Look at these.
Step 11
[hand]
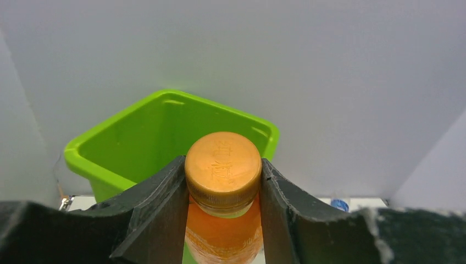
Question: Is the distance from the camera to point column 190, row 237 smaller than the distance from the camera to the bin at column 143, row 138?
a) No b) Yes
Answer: b

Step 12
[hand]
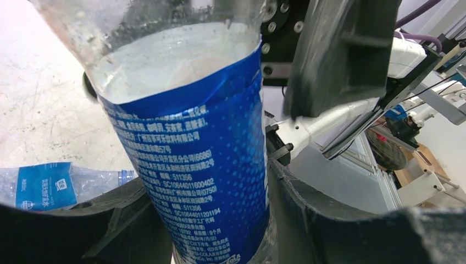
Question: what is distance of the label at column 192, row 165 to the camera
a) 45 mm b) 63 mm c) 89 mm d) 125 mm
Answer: b

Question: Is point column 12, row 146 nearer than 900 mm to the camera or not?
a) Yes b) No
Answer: a

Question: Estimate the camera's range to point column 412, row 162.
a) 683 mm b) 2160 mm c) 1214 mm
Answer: b

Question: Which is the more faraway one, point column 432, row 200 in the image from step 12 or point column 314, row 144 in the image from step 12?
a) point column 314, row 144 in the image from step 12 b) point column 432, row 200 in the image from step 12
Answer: b

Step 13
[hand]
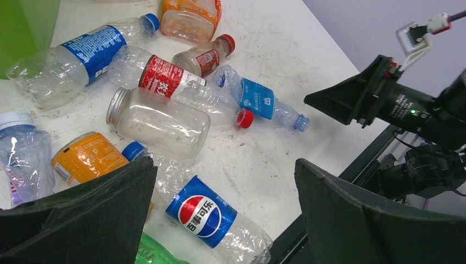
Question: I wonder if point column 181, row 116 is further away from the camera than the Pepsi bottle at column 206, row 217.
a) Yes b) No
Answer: a

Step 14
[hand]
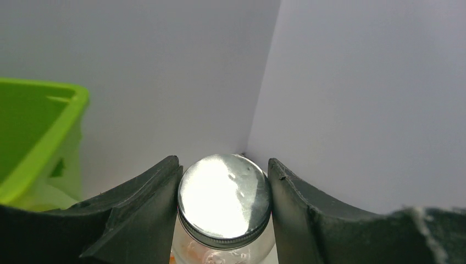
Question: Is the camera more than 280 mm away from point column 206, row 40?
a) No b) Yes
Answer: b

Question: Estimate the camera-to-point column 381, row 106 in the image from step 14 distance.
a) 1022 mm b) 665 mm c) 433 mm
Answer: b

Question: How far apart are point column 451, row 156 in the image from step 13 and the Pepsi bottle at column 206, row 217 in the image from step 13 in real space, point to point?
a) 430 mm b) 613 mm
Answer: a

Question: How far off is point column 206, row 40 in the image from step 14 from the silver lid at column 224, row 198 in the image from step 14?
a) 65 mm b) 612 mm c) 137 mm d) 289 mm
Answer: b

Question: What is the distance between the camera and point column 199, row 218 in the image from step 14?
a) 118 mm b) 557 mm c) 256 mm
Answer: a

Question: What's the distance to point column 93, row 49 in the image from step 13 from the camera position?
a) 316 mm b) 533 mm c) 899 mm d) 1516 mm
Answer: a

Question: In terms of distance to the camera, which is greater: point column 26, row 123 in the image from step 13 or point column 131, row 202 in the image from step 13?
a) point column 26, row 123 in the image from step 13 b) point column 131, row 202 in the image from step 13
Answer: a

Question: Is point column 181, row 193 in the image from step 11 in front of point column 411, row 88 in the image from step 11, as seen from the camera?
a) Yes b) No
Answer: a

